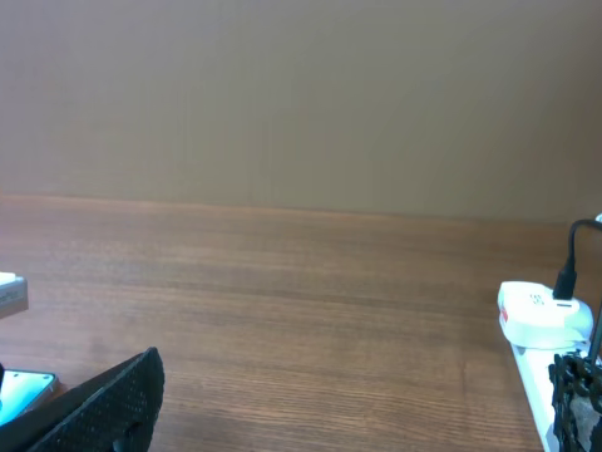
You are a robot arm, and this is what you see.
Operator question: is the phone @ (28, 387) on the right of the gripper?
no
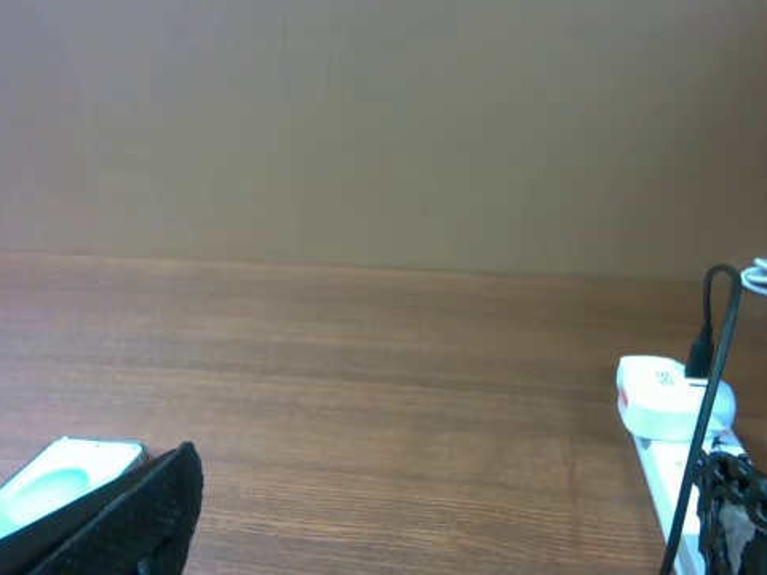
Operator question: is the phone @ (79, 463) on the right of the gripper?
no
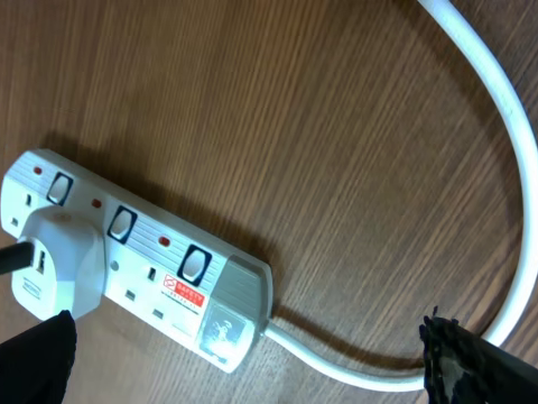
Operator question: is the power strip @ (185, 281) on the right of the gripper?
no
